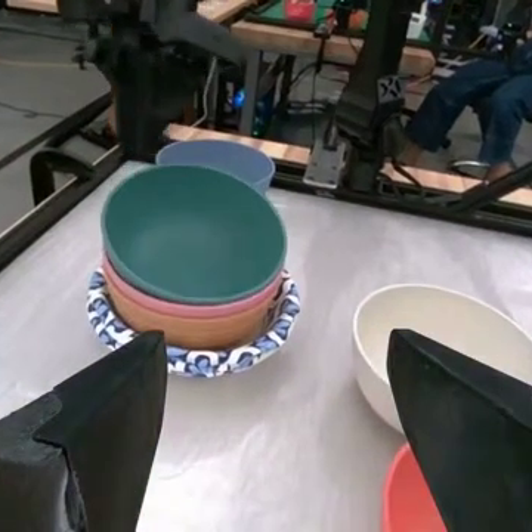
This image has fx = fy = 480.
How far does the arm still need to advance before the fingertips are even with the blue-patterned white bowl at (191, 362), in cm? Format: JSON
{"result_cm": 23.3}
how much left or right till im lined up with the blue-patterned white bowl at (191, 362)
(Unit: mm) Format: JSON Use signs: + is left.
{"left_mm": 43}
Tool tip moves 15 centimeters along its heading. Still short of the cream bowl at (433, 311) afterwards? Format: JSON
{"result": true}
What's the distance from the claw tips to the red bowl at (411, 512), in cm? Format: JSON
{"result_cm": 27.7}
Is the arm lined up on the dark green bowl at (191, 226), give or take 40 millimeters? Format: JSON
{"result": false}
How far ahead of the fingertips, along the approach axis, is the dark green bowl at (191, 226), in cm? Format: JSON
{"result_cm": 33.8}
